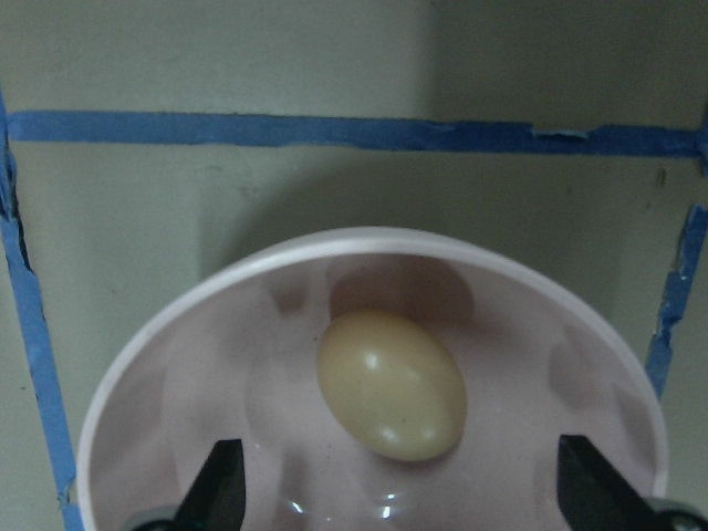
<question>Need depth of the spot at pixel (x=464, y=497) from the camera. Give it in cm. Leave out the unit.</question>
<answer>19</answer>
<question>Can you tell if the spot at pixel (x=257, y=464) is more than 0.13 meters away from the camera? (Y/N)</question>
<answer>Y</answer>
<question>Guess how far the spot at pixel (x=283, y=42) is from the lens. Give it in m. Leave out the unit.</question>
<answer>0.16</answer>
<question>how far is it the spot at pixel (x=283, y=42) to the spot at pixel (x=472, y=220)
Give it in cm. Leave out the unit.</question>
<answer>8</answer>
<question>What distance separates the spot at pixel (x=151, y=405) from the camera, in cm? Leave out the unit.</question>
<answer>15</answer>
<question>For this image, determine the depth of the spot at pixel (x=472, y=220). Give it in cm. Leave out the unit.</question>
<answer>18</answer>
